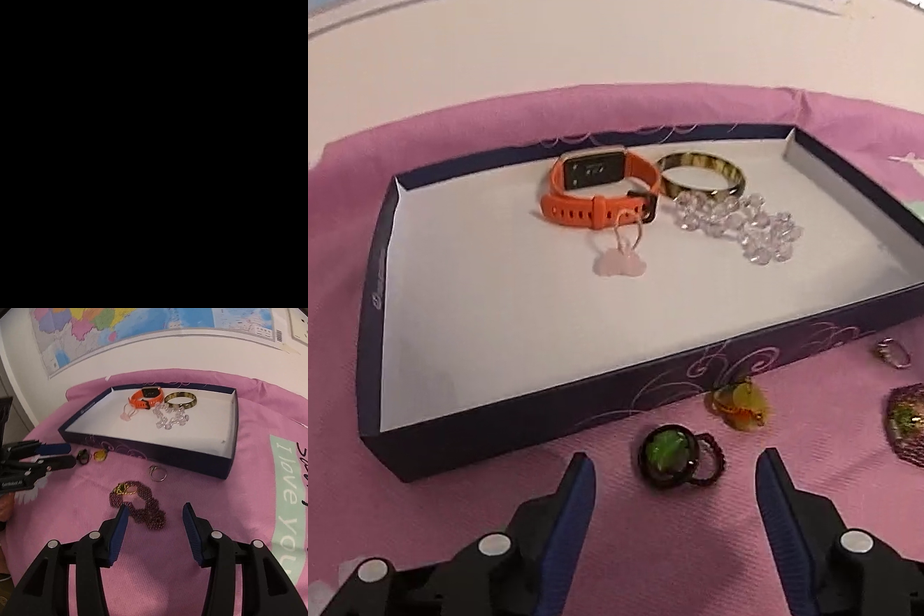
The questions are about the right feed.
depth from camera for the yellow pendant @ [741, 406]
15.5cm
To grasp the yellow pendant @ [741, 406], what opening width is needed?
1.9cm
Depth-wise, which is further back, the dark shallow tray @ [601, 402] or the pink charm @ [620, 253]?
the pink charm
